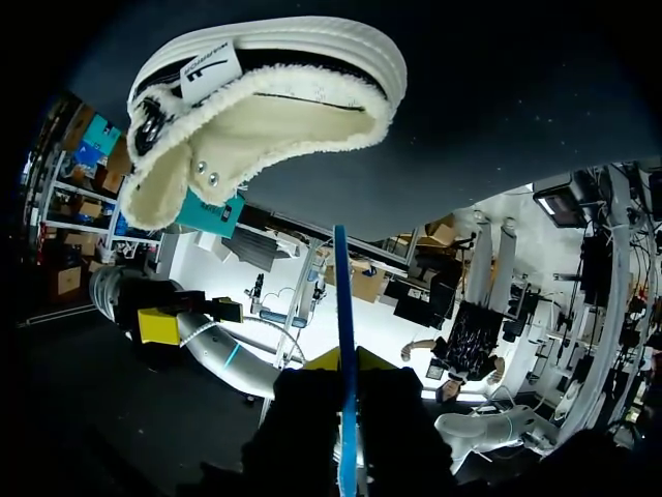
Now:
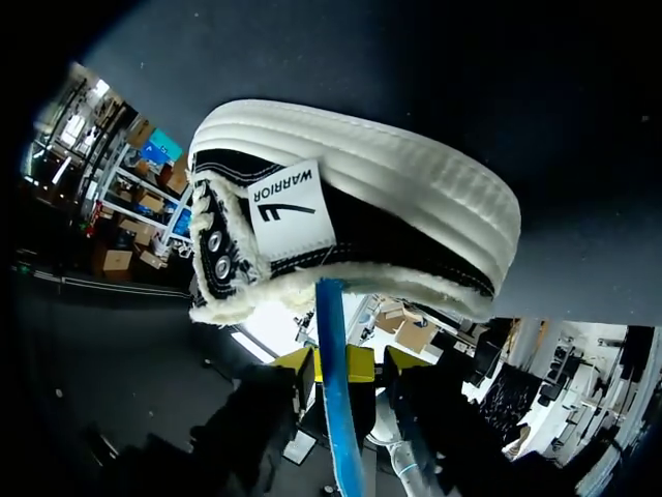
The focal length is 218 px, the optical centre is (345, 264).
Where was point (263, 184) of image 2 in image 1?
[192, 62]
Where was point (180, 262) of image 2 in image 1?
[126, 262]
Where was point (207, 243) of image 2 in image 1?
[141, 130]
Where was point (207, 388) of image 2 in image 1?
[183, 388]
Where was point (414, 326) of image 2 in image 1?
[363, 276]
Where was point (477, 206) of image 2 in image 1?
[348, 34]
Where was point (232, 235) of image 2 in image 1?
[163, 109]
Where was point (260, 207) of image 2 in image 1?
[188, 76]
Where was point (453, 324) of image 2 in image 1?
[401, 266]
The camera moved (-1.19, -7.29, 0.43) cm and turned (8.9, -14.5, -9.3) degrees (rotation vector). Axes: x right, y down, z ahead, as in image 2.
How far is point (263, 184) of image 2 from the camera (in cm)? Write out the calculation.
In image 1: (192, 62)
Lens distortion: too large to triangulate
Depth by eye ≈ 8.1 cm
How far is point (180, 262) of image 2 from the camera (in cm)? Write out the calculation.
In image 1: (126, 262)
Lens distortion: too large to triangulate
Depth by eye ≈ 305.1 cm
